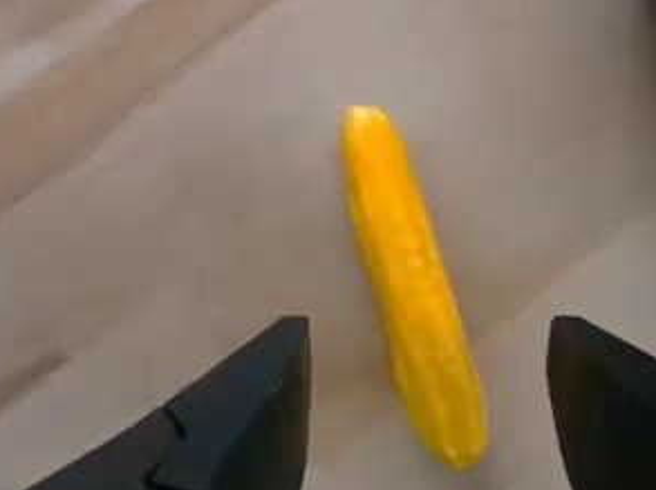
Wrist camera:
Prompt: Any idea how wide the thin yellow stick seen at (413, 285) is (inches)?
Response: 0.5 inches

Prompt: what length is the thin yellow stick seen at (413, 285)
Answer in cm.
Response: 6.9 centimetres

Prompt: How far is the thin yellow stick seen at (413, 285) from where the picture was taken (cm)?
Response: 12.8 centimetres

